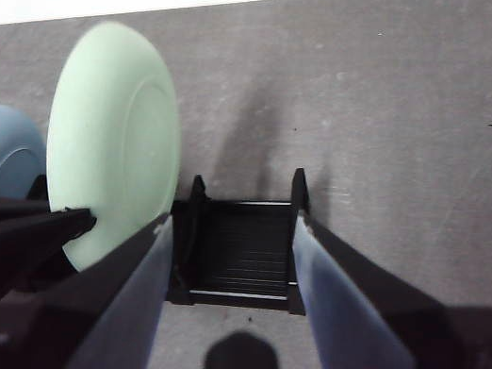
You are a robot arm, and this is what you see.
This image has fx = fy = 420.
### To get to the rack @ 241,246, must the green plate @ 115,143 move right or left in the picture?
right

### can you tell me if the rack @ 241,246 is down or up from the green plate @ 115,143 in the picture?
down

### Which way does the rack @ 241,246 need to move relative to the camera to reach the green plate @ 115,143, farther or closer?
closer

